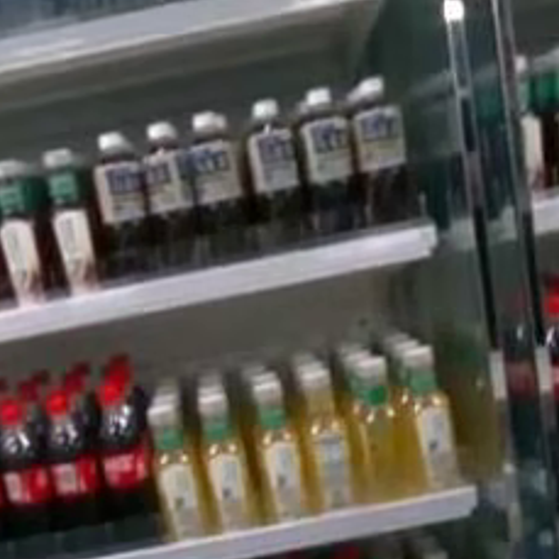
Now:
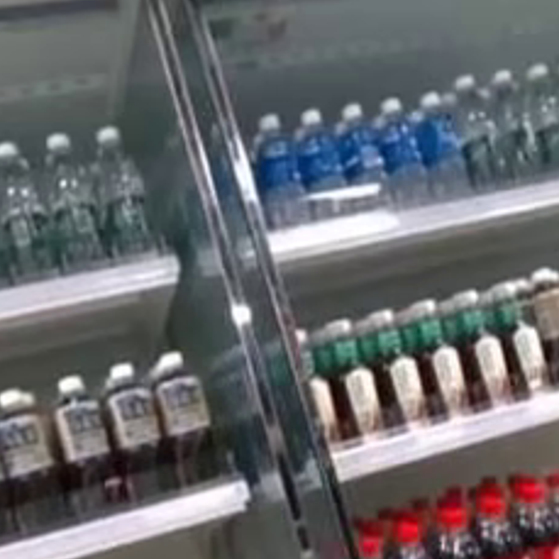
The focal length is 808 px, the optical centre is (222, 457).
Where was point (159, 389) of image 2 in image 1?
[356, 119]
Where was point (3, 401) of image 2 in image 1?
[197, 124]
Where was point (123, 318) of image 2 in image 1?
[323, 32]
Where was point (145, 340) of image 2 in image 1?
[345, 60]
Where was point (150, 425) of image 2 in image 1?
[342, 159]
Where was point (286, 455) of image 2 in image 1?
[483, 201]
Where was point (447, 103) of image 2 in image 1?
out of view
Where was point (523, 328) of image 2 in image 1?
out of view
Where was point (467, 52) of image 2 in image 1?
out of view
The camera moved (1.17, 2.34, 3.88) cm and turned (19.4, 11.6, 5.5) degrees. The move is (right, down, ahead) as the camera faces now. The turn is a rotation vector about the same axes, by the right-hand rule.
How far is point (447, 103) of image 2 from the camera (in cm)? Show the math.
Same point in image 1: out of view, so can't triangulate
Depth: about 132.8 cm
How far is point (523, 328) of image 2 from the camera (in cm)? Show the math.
Same point in image 1: out of view, so can't triangulate
Depth: about 124.3 cm
